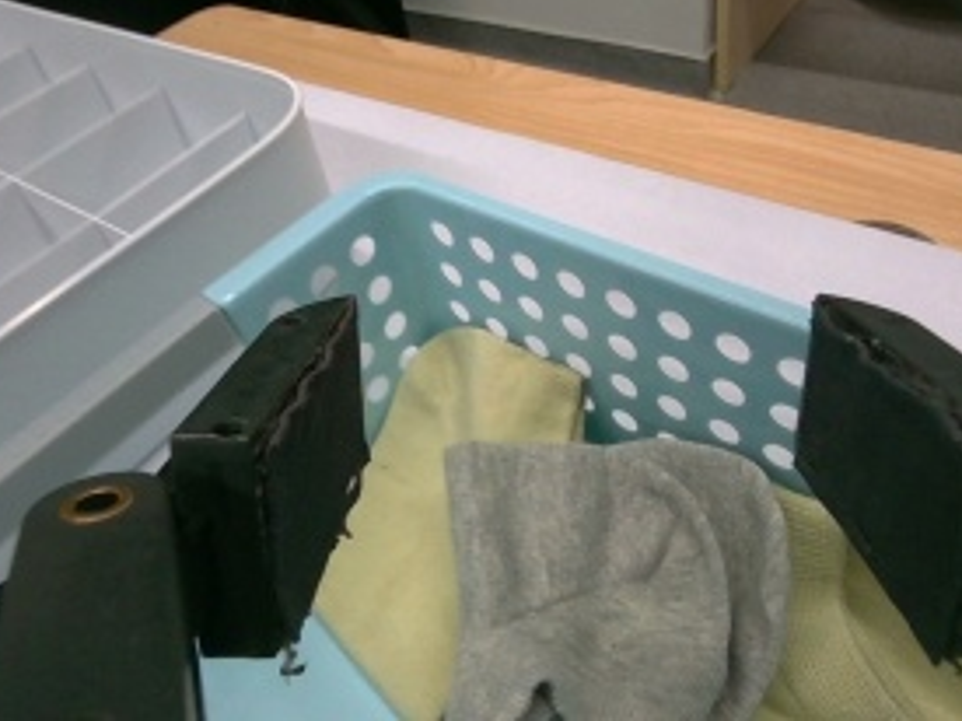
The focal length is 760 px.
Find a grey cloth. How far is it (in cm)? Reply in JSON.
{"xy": [620, 540], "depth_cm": 18.6}
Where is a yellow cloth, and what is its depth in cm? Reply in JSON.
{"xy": [481, 393], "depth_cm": 22.4}
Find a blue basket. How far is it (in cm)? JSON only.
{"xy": [683, 344], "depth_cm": 18.5}
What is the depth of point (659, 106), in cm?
41.3
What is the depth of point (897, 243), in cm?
28.8
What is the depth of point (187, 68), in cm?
32.8
